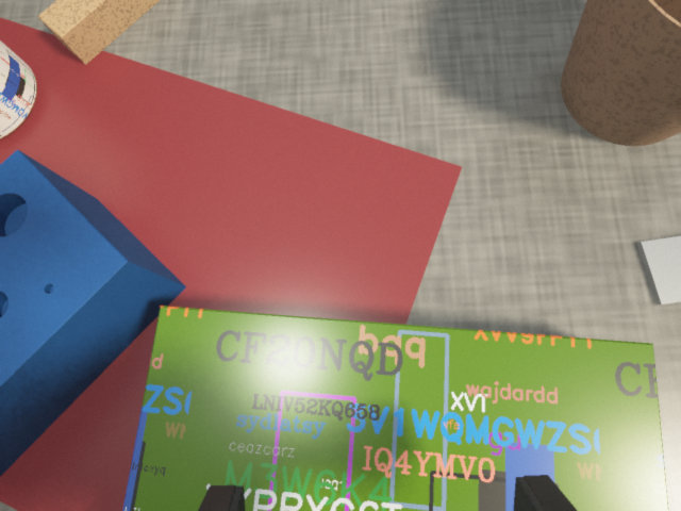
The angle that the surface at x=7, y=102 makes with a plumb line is 0°.
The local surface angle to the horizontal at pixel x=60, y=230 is 0°.
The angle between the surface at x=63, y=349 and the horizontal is 90°.
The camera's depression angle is 75°.
